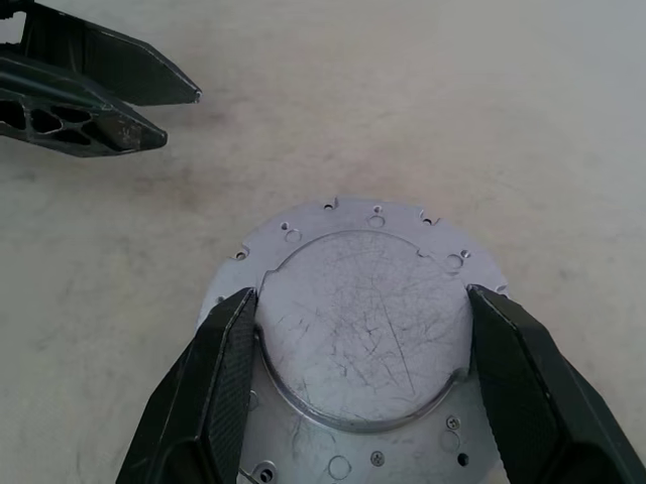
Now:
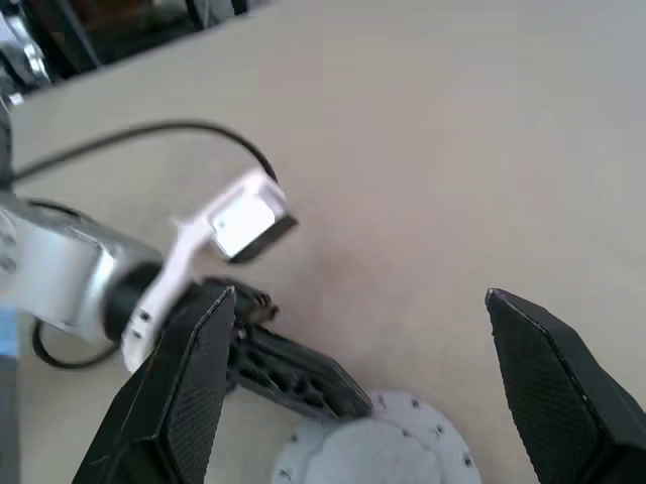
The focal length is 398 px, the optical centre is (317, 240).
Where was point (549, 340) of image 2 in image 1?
on the gripper
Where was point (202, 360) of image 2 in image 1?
on the gripper
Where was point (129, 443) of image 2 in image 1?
on the gripper
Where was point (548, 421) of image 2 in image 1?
on the gripper
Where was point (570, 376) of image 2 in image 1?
on the gripper
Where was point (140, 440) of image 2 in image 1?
on the gripper
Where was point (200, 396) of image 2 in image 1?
on the gripper
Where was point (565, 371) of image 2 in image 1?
on the gripper
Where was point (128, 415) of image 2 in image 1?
on the gripper
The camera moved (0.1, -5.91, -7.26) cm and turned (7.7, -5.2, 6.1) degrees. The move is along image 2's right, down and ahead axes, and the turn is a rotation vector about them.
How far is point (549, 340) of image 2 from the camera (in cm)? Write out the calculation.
Same point in image 1: it moves with the camera, so can't triangulate
Depth ≈ 7.7 cm
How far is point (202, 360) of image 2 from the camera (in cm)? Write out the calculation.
Same point in image 1: it moves with the camera, so can't triangulate
Depth ≈ 7.6 cm
